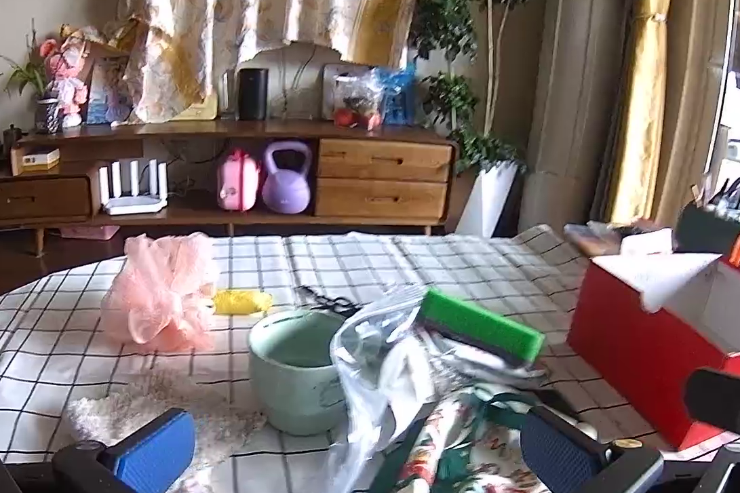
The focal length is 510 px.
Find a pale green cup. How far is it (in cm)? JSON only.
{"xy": [295, 372], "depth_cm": 35.5}
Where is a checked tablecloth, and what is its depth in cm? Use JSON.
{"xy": [45, 328], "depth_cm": 48.5}
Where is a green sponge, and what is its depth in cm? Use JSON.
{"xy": [482, 325], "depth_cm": 42.0}
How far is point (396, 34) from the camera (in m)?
1.81
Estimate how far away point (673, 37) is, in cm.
152.4
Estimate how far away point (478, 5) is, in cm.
176.4
